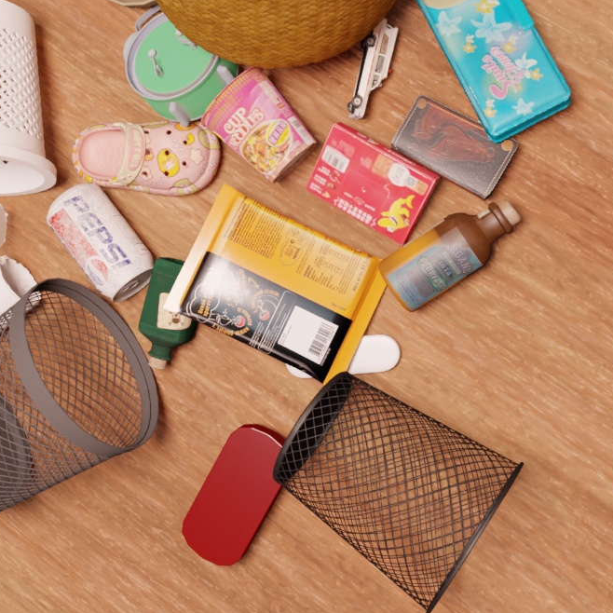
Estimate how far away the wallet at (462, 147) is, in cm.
94.2
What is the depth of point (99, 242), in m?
1.005
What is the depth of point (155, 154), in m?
0.988
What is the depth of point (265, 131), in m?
0.933
